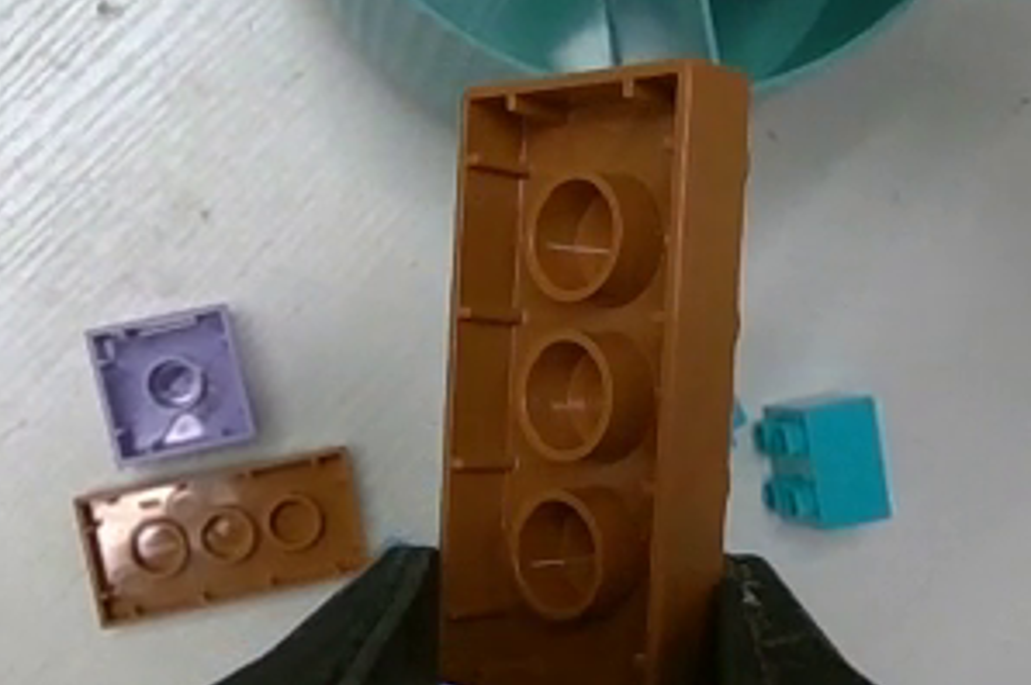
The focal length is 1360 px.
In reality, the purple brick at (171, 375) is 32 millimeters wide.
The camera depth at the purple brick at (171, 375) is 317 millimeters.
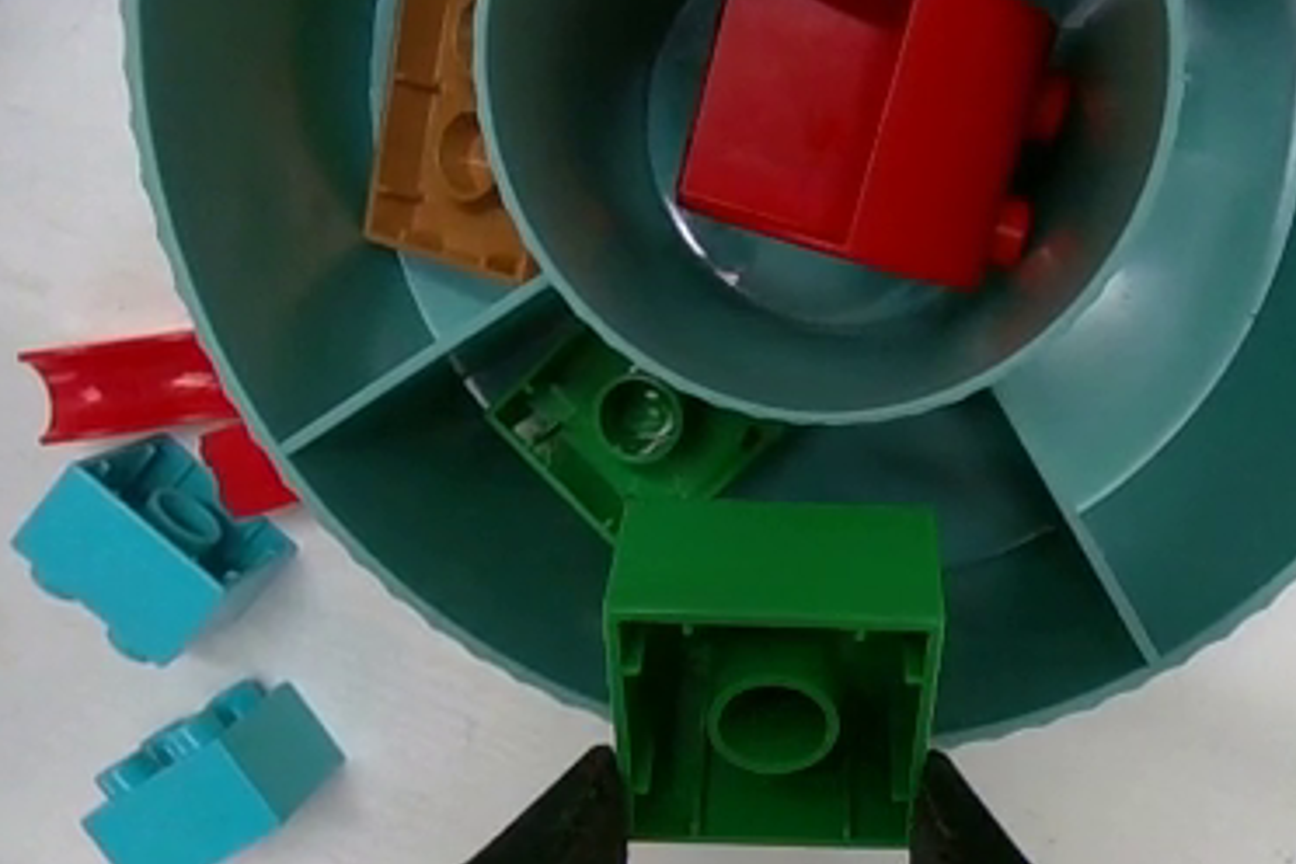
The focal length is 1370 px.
In reality, the blue brick at (134, 541) is 34 millimeters wide.
The camera depth at the blue brick at (134, 541) is 223 millimeters.
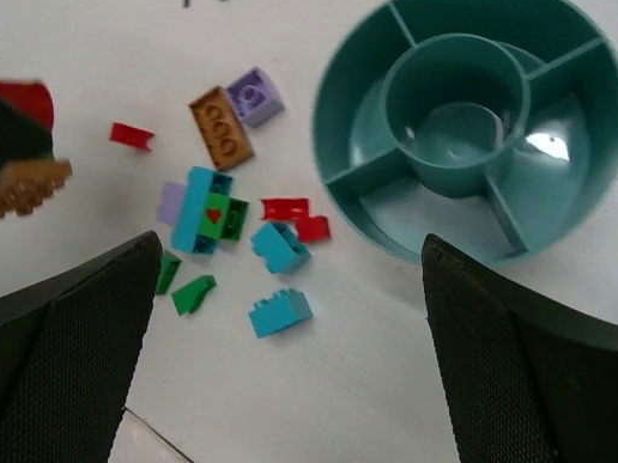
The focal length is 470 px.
The camera depth at the purple brick at (254, 98) is 354 millimeters.
